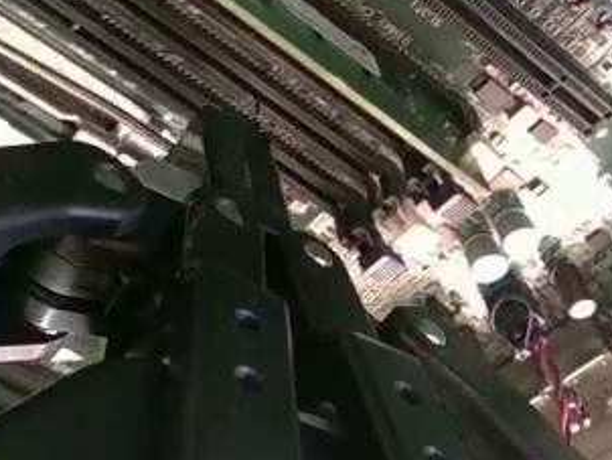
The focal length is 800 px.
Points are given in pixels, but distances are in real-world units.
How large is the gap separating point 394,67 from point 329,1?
0.063 ft

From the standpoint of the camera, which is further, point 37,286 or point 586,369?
point 586,369

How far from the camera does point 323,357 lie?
0.104 m

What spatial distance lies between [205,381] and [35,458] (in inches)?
0.72

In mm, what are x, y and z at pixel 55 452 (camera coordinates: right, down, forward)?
(-22, 20, 70)

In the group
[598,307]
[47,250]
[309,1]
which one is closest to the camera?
[47,250]

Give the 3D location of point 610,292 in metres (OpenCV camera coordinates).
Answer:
(0.072, 0.015, 0.207)

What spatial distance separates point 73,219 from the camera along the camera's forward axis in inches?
3.93

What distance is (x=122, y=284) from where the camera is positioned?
0.365 feet

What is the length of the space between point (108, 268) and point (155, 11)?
6.5 centimetres

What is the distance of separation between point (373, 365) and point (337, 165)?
0.279ft

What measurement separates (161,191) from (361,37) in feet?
0.203

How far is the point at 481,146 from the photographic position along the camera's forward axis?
0.521 feet

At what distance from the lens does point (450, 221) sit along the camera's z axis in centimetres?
17.1

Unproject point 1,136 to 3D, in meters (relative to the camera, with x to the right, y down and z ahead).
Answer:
(-0.064, -0.020, 0.161)

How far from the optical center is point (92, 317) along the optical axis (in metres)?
0.109

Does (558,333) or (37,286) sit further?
(558,333)

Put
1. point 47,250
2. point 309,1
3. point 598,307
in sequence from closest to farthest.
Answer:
point 47,250
point 309,1
point 598,307

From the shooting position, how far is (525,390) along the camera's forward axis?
0.213 metres

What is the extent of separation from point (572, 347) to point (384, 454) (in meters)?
0.136

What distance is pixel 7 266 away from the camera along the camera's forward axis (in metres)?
0.104

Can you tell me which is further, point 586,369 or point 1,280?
point 586,369

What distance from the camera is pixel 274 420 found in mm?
79
